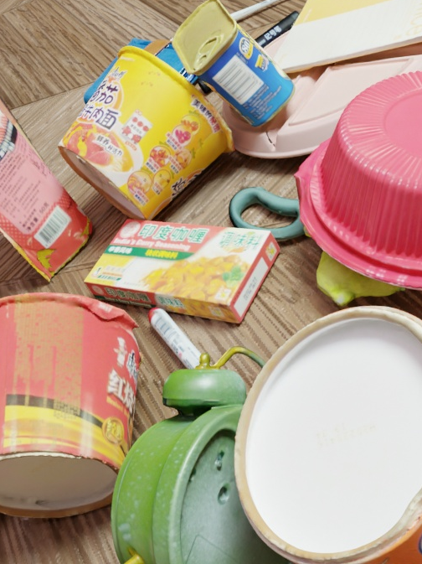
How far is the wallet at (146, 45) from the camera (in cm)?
88.4
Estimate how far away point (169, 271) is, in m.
0.626
